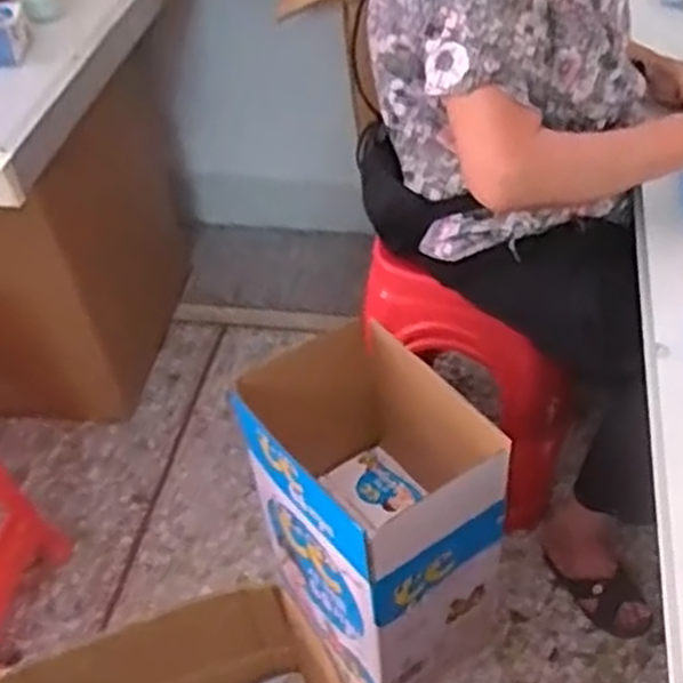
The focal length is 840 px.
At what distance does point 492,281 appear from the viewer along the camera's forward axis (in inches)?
46.10

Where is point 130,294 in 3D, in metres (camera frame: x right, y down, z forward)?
(-0.495, -0.089, 2.227)

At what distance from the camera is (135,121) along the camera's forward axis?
2013mm

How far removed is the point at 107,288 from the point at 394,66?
1278mm

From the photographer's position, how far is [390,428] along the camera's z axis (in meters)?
1.382

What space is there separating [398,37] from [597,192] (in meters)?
0.287

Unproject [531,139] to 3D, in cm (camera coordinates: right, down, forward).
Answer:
(20.8, -20.7, 94.3)

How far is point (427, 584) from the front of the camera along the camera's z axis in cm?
107.6

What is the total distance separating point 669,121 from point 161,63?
126.1cm

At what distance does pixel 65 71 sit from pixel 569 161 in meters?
0.767

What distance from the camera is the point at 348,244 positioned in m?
2.123

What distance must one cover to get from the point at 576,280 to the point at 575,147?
0.194 metres

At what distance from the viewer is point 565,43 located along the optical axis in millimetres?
983

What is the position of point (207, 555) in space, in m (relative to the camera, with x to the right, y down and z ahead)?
(-0.238, 0.390, 1.517)

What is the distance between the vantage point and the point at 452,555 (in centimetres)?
106.6

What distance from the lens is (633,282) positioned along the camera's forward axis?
105.7 cm

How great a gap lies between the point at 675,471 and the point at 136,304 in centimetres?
173.4

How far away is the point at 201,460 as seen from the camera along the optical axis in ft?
5.607
